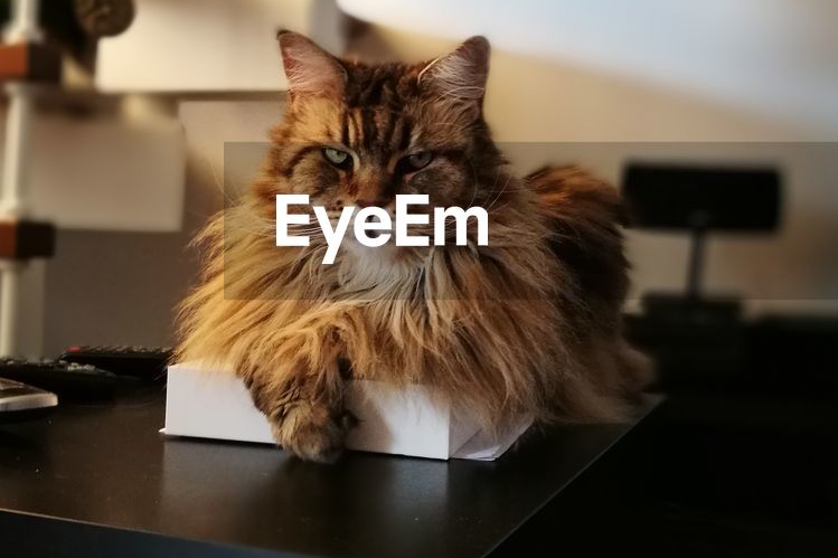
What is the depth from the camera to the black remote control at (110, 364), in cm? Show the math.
Opposite edges: (59, 360), (168, 365)
Physical size across the view ≈ 9.6 cm
Size in the image = √((168 − 59)² + (365 − 360)²) = 109 px
Focal length ≈ 1050 px
Depth = focal length × physical size ÷ size in the image = 1050 × 9.6 ÷ 109 = 92.5 cm
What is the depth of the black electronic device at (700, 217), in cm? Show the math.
Opposite edges: (621, 197), (784, 197)
Physical size across the view ≈ 19.1 cm
Size in the image = 784 − 621 = 163 px
Depth = focal length × physical size ÷ size in the image = 1050 × 19.1 ÷ 163 = 123.0 cm
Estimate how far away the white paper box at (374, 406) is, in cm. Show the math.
Opposite edges: (166, 401), (527, 431)
Physical size across the view ≈ 22.2 cm
Size in the image = √((527 − 166)² + (431 − 401)²) = 362 px
Depth = focal length × physical size ÷ size in the image = 1050 × 22.2 ÷ 362 = 64.4 cm
